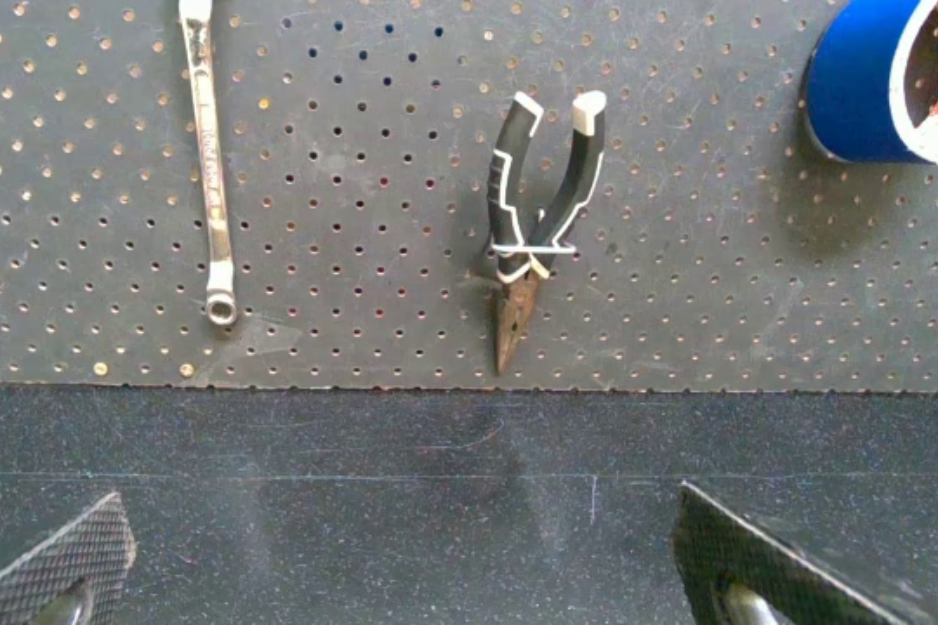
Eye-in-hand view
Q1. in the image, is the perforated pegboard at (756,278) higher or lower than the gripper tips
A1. higher

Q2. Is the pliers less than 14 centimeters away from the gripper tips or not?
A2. nope

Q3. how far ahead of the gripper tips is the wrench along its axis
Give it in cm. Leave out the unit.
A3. 22.2

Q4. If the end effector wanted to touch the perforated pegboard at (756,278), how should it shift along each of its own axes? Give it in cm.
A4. 21.2 to the right, 6.1 down, 26.4 forward

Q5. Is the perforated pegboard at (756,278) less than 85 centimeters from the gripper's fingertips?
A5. yep

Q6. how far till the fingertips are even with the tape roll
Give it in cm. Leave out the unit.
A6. 24.4

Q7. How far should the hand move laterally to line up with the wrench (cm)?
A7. 10.9 to the left

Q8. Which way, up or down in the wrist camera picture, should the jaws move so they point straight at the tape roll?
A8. up

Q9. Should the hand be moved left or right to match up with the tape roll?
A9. right

